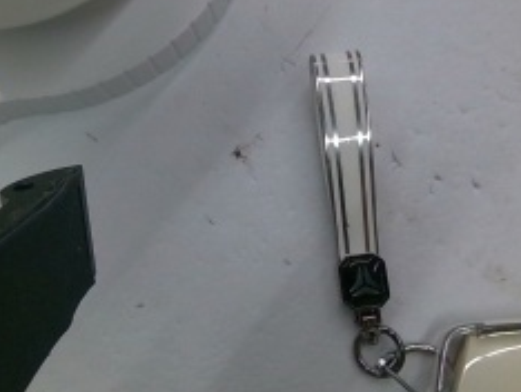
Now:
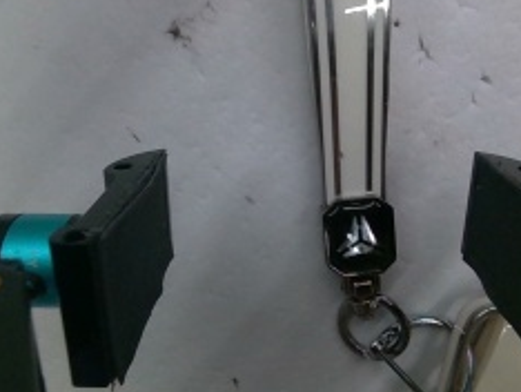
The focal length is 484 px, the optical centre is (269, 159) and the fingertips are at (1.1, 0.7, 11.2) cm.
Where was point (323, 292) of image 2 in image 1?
[343, 328]
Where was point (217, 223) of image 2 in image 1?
[265, 280]
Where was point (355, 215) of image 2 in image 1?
[359, 267]
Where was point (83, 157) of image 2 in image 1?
[174, 235]
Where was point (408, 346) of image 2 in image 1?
[405, 364]
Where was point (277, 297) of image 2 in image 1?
[308, 332]
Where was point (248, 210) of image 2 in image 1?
[286, 269]
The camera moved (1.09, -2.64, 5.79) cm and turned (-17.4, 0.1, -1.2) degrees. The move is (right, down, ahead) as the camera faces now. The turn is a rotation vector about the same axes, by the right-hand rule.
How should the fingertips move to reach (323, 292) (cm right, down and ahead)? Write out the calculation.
In image 1: (343, 328)
Lens distortion: small
With the camera's turn undone = (343, 328) rotated by (17.4, -0.1, 1.2) degrees = (336, 176)
Disparity in y = 176 - 292 = -116 px
Pixels from centre = 176 - 159 = 17 px
Depth = (focal length · move down - pixels from centre · move ahead) / disparity = (484 · (-2.64) - 17 · 5.79) / (-116) = (-1277.76 - 98.43) / (-116) = -1376.19 / (-116) = 11.9 cm
Right of the camera = (x - centre x) · depth / focal length = (323 - 269) · 11.9 / 484 = 1.3 cm
Down from the camera = (y - centre y) · depth / focal length = (292 - 159) · 11.9 / 484 = 3.3 cm
Offset = (right, down, depth) - fingertips = (1.3, 3.3, 11.9) - (1.1, 0.7, 11.2) = (0.2, 2.6, 0.7) cm
Is that point where the fingertips would close? no
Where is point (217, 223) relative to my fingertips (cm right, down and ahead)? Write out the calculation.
In image 1: (265, 280)
Lens distortion: small
With the camera's turn undone = (265, 280) rotated by (17.4, -0.1, 1.2) degrees = (263, 130)
Disparity in y = 130 - 223 = -93 px
Pixels from centre = 130 - 159 = -29 px
Depth = (focal length · move down - pixels from centre · move ahead) / disparity = (484 · (-2.64) - (-29) · 5.79) / (-93) = (-1277.76 - (-167.91)) / (-93) = -1109.85 / (-93) = 11.9 cm
Right of the camera = (x - centre x) · depth / focal length = (217 - 269) · 11.9 / 484 = -1.3 cm
Down from the camera = (y - centre y) · depth / focal length = (223 - 159) · 11.9 / 484 = 1.6 cm
Offset = (right, down, depth) - fingertips = (-1.3, 1.6, 11.9) - (1.1, 0.7, 11.2) = (-2.4, 0.9, 0.7) cm
Is that point where the fingertips would close? maybe
